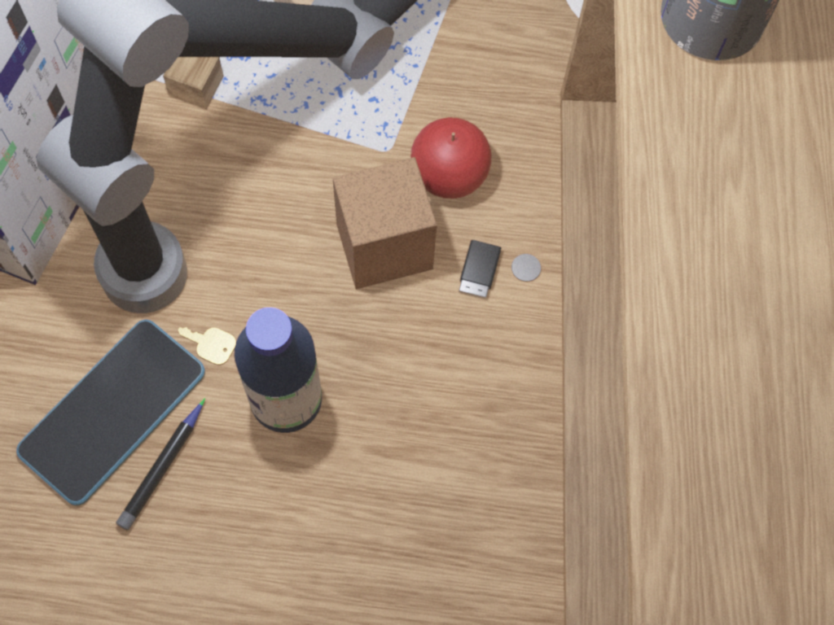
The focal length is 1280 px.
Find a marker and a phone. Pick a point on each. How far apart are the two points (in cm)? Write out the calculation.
Marker: at (159, 469), depth ≈ 96.8 cm
Phone: at (110, 412), depth ≈ 98.7 cm
Offset in the image plane ≈ 5.9 cm
Depth offset = 98.7 - 96.8 = 1.9 cm
Distance = sqrt(offset in the image plane^2 + depth offset^2) = sqrt(5.9^2 + 1.9^2) = 6.2 cm
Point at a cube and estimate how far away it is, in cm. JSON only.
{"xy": [194, 80], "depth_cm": 106.0}
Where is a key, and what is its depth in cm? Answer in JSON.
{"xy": [212, 344], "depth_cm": 101.4}
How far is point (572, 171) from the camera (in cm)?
106.5
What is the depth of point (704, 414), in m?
0.715
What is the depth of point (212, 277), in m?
1.037
